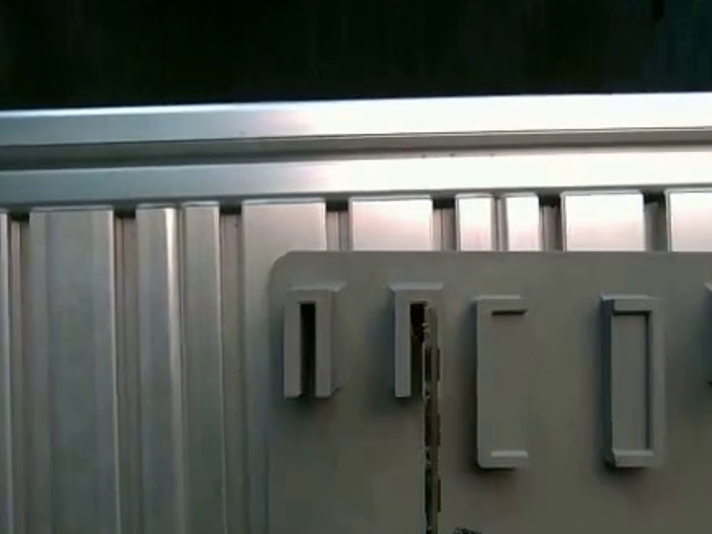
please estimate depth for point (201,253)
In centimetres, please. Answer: I'd say 24.2 cm.
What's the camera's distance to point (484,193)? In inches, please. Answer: Around 9.5 in.
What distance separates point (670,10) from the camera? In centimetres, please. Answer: About 108.0 cm from the camera.
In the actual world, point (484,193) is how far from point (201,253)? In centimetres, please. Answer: Estimated: 10.7 cm.
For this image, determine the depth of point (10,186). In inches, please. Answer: Maybe 9.7 in.
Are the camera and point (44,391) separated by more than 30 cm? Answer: no
